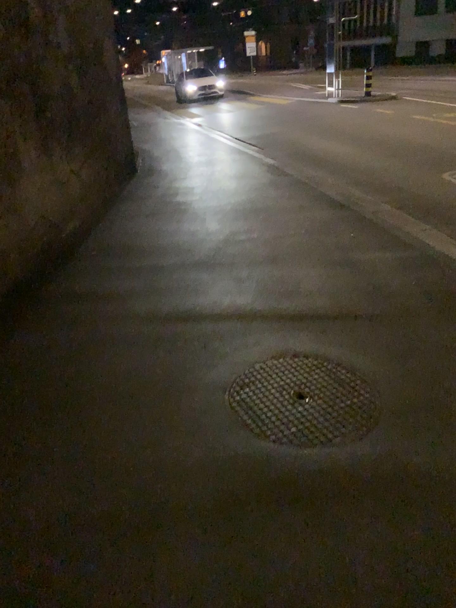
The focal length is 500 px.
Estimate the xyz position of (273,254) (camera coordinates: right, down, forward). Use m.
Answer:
(0.38, -0.36, 4.16)

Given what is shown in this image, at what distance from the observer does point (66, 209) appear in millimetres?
4914

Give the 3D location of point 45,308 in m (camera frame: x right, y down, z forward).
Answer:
(-1.23, 0.08, 3.42)

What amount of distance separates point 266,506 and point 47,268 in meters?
3.03

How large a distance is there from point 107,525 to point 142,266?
2541 millimetres

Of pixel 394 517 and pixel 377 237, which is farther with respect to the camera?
pixel 377 237

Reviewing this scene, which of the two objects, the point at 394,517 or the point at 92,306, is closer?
the point at 394,517

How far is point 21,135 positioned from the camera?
4129 mm

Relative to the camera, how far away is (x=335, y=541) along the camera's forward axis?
165cm

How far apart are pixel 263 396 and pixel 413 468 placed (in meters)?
0.74

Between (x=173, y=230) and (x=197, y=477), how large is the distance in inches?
127

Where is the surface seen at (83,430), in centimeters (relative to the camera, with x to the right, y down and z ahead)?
(-64, 59, 225)

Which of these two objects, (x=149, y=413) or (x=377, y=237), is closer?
(x=149, y=413)

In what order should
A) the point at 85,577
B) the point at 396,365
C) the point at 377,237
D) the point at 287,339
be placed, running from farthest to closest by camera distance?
the point at 377,237 > the point at 287,339 > the point at 396,365 > the point at 85,577

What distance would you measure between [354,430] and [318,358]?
59cm

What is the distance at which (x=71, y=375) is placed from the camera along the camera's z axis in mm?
2650

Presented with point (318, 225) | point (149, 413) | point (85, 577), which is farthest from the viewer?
point (318, 225)

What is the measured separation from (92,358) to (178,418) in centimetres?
76

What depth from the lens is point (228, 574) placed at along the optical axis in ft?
5.11

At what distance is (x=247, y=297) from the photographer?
135 inches

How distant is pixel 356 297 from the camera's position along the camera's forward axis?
334 centimetres

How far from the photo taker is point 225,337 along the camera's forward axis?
2930 mm

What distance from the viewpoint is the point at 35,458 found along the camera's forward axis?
210 centimetres
